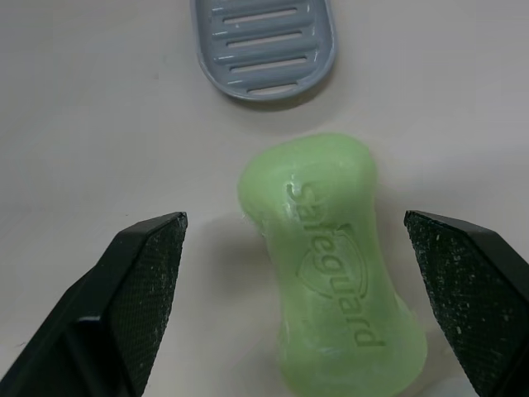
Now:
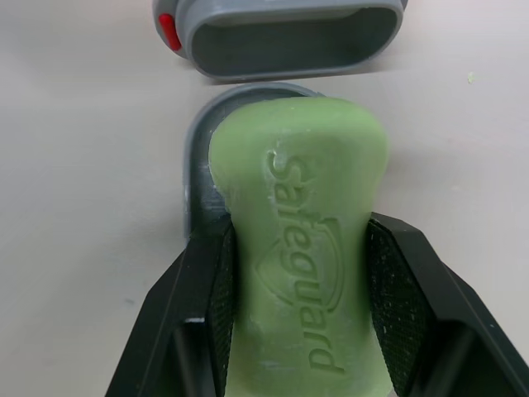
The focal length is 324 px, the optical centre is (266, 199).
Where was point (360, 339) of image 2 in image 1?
moved
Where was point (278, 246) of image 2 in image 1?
moved
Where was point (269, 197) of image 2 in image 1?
moved
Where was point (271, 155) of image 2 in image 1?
moved
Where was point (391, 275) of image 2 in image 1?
on the gripper
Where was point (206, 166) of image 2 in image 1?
moved
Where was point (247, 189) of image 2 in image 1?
moved
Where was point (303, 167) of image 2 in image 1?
moved
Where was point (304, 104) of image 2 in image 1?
moved
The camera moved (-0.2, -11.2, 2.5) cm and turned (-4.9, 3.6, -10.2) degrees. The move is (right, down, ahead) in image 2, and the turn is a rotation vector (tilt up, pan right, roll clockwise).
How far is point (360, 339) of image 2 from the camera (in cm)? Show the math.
In image 1: it moved, so can't triangulate
Depth by eye ≈ 8.2 cm
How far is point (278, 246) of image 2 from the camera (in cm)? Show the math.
In image 1: it moved, so can't triangulate
Depth by eye ≈ 8.0 cm
